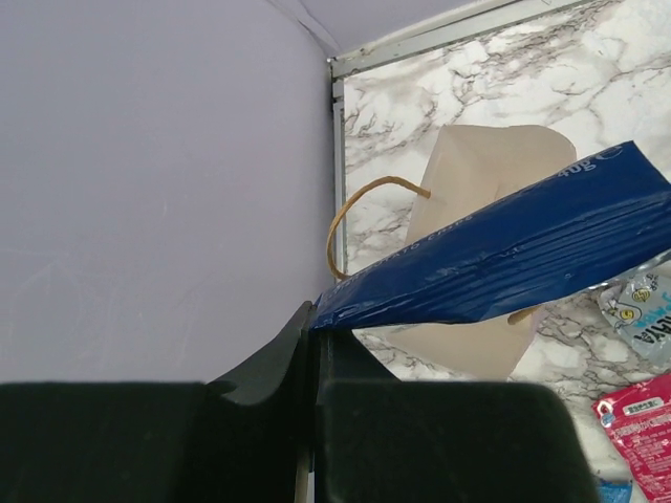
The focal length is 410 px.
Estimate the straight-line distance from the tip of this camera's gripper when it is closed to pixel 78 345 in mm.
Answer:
224

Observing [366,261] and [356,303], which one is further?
[366,261]

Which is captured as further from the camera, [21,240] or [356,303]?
[21,240]

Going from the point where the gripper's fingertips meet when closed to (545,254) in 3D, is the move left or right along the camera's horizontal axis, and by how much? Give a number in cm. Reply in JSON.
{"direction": "right", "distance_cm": 5.5}

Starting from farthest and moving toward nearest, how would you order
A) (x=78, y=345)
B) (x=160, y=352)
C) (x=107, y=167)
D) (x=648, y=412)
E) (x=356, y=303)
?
(x=648, y=412), (x=160, y=352), (x=107, y=167), (x=78, y=345), (x=356, y=303)

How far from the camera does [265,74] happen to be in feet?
1.514

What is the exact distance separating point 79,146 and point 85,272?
0.296 ft

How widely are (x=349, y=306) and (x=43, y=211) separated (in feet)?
0.840

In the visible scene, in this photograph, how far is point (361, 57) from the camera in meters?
0.558

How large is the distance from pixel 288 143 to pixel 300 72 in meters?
0.101

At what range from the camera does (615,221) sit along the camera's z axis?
0.292 feet

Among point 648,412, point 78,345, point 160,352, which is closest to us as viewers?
point 78,345

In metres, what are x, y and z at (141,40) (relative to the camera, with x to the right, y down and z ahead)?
(-0.163, -0.178, 0.334)

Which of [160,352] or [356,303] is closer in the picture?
[356,303]

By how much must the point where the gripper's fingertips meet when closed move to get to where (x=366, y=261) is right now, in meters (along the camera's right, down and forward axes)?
(0.042, -0.013, 0.379)

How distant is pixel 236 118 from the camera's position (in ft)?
1.378

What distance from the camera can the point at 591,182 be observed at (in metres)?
0.094

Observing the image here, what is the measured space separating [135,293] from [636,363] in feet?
1.456

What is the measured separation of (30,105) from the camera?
0.267 meters

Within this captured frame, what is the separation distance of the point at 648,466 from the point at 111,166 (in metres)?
0.514

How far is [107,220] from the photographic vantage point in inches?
11.92

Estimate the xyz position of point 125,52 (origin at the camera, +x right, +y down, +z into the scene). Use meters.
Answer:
(-0.170, -0.162, 0.322)

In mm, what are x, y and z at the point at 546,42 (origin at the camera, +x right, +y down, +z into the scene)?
(217, -225, 426)

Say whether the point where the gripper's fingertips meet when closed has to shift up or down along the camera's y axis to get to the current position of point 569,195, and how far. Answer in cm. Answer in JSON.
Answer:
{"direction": "up", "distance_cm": 3.3}

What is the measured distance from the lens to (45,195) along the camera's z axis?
270 mm

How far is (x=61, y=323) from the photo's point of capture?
0.899ft

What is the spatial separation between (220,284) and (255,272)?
1.98 inches
